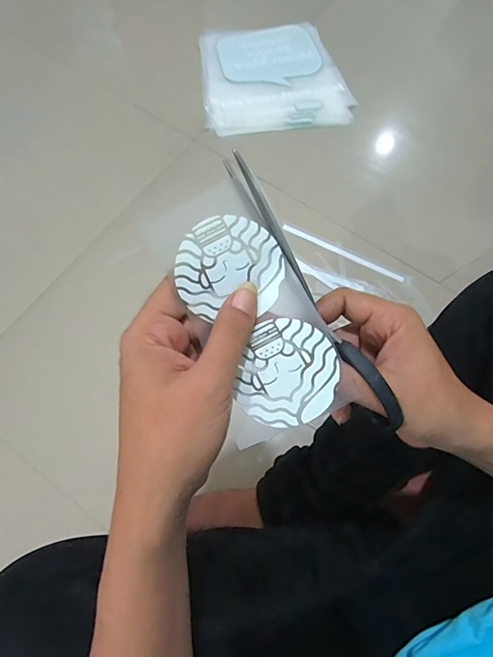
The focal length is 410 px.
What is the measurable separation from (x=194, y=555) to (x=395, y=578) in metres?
0.18

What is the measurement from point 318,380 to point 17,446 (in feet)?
1.68

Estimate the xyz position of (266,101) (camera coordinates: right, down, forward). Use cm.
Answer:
(3.8, -44.1, 79.0)

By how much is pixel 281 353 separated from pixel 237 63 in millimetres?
786

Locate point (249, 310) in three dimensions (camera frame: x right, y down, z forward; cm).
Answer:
(0.2, -1.1, 25.0)

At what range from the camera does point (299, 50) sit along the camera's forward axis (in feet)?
2.73

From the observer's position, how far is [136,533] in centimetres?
21.6

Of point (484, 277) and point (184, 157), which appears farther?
point (184, 157)

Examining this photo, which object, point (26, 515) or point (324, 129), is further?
point (324, 129)

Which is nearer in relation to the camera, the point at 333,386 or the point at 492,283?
the point at 333,386

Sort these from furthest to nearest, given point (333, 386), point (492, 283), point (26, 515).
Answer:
point (26, 515) > point (492, 283) > point (333, 386)

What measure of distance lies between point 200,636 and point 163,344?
0.28m

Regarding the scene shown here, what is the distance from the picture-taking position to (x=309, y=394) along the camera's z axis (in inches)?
10.04

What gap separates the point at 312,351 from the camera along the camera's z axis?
0.832ft

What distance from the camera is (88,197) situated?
733 mm

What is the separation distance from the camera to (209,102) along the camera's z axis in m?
0.79

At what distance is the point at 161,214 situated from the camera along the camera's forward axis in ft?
2.18

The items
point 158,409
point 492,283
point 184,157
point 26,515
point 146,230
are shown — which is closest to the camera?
point 158,409

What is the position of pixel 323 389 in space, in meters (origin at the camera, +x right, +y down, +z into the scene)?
(0.048, 0.038, 0.255)

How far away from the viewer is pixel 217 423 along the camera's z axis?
22.7 cm

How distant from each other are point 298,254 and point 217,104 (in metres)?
0.35

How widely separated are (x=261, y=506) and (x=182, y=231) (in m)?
0.42

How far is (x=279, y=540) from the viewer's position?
0.45 m
